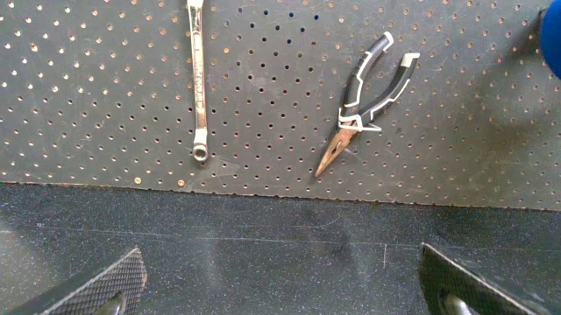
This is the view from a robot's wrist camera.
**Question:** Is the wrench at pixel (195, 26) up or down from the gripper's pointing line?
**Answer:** Up.

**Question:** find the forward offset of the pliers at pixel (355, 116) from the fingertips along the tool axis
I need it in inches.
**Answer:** 9.2 in.

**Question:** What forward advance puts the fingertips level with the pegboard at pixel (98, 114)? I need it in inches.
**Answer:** 8.7 in.

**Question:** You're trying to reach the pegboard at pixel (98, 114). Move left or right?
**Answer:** Left.

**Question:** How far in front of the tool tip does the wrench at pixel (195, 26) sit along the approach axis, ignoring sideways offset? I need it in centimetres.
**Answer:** 23.5 cm.

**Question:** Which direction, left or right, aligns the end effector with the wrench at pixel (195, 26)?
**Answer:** Left.

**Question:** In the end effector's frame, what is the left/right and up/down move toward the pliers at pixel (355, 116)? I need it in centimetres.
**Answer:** Right 7.3 cm, then down 2.4 cm.

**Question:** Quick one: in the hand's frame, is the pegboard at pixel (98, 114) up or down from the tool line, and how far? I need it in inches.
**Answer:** Down 0.9 in.

